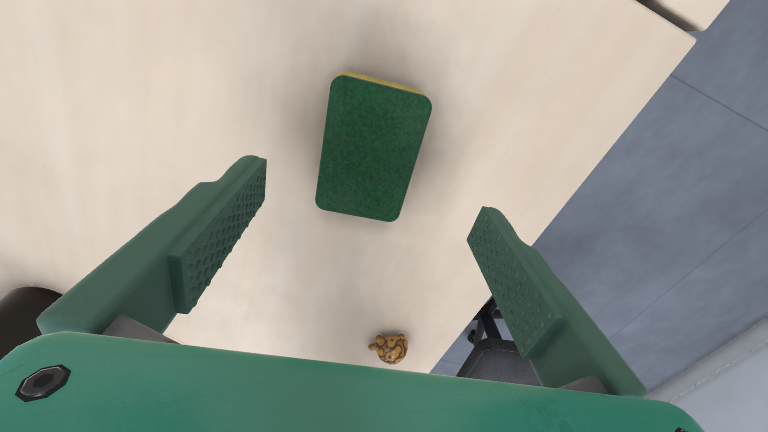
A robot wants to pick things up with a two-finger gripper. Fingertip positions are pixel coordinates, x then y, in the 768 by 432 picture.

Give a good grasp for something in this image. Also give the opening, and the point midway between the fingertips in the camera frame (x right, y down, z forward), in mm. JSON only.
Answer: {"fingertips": [[311, 134], [424, 158]], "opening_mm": 87, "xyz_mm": [-11, -52, 223]}

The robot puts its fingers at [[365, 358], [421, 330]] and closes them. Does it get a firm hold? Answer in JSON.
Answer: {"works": true}

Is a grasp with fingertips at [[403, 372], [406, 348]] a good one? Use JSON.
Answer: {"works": false, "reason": "misses"}

